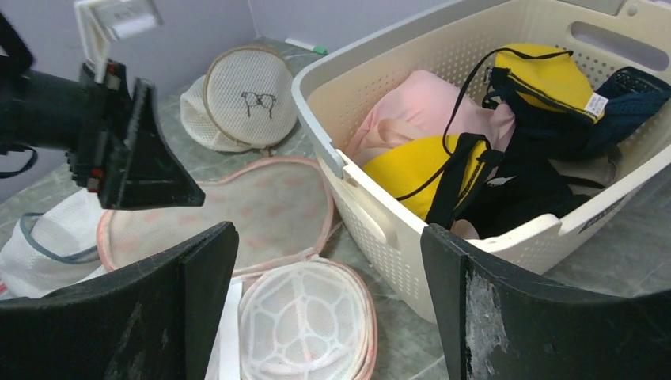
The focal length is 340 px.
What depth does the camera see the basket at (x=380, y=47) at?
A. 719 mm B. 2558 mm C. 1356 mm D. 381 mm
D

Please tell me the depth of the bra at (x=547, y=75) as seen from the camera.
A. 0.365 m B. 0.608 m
A

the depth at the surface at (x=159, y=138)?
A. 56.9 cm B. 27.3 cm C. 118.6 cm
B

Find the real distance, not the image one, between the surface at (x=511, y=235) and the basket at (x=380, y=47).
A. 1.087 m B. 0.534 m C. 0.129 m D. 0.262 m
D

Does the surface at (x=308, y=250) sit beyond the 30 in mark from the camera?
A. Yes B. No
B

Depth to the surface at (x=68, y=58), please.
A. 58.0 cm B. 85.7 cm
A

